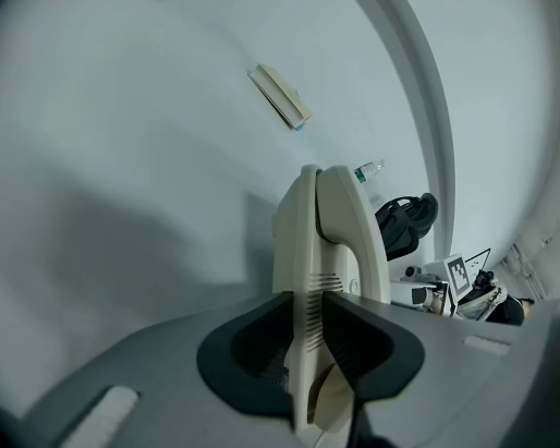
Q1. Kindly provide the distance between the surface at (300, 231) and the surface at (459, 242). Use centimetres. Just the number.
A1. 214.5

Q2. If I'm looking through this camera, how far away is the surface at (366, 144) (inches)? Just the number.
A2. 33.7

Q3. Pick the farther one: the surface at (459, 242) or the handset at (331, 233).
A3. surface at (459, 242)

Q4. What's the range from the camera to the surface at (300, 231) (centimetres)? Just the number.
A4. 12.0

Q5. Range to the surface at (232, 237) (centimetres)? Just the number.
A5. 16.9

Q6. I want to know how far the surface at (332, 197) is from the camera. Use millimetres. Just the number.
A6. 120

